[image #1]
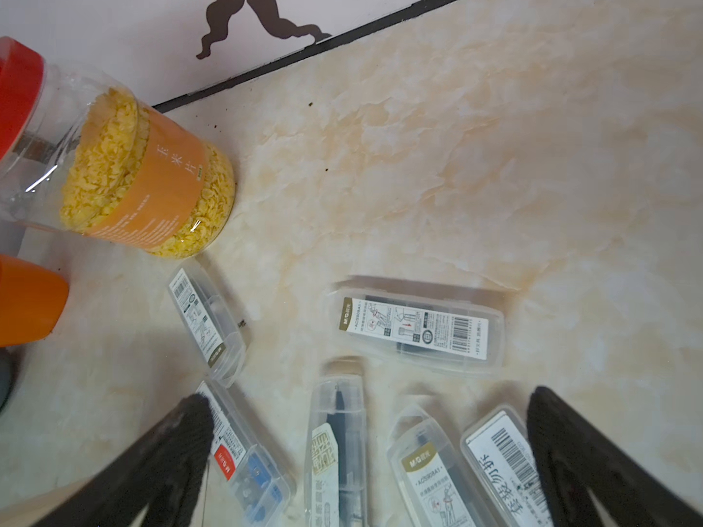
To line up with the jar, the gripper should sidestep left.
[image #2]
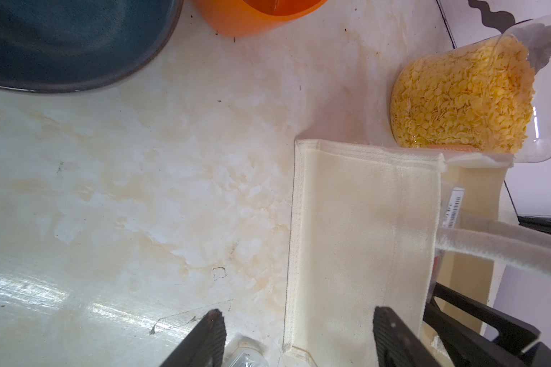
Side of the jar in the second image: right.
